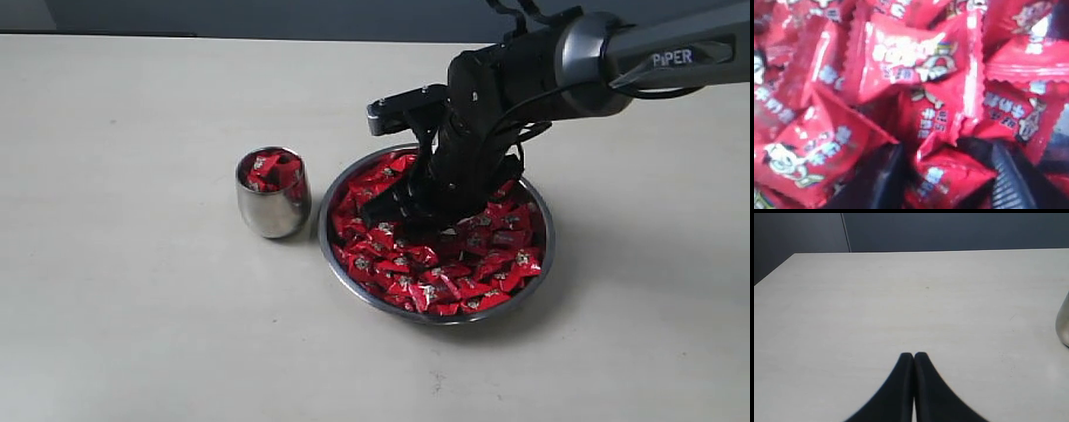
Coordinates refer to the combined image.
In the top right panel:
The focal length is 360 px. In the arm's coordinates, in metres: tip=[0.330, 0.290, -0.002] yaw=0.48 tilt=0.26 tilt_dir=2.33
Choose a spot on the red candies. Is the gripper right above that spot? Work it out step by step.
Red candies: at (915, 59)
Spot straight below the gripper: (948, 166)
Error right in the image: about -0.009 m
Error up in the image: about 0.036 m
Image right, in the arm's axes = (cos(yaw), sin(yaw)) = (cos(0.48), sin(0.48)) = (0.887, 0.462)
Image up, in the arm's axes = (-sin(yaw), cos(yaw)) = (-0.462, 0.887)
Move = error right * image right + error up * image up = -0.009 * (0.887, 0.462) + 0.036 * (-0.462, 0.887) = (-0.025, 0.028) m
Goal = tip + move = (0.330, 0.290) + (-0.025, 0.028) = (0.305, 0.318) m
Length of the move = sqrt((-0.025)^2 + 0.028^2) = 0.038 m
Lined up (within 0.02 m)? 0.038 >= 0.02, so no
